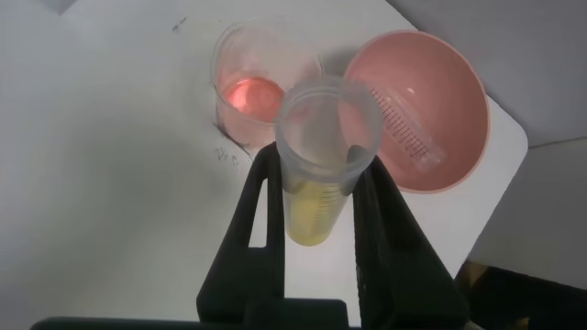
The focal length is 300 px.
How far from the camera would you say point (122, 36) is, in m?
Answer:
0.289 m or so.
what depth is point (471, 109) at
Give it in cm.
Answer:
28.7 cm from the camera.
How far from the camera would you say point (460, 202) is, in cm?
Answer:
Around 34.6 cm.
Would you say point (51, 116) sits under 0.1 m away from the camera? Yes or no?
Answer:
no
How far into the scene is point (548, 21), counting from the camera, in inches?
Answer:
Point (548, 21) sits about 10.5 in away.
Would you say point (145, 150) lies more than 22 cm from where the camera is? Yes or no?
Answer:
yes
